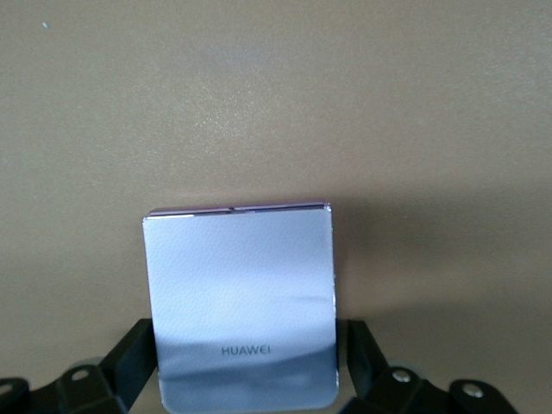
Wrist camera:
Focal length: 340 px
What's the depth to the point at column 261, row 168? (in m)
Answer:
approximately 0.144 metres
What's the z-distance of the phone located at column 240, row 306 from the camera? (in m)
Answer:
approximately 0.129 metres
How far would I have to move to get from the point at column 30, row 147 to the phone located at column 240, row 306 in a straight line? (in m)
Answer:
approximately 0.117 metres
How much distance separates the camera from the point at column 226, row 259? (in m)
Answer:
approximately 0.128 metres
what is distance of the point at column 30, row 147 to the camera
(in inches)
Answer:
approximately 5.8 inches
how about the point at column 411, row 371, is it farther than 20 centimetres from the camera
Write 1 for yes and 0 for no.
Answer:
0
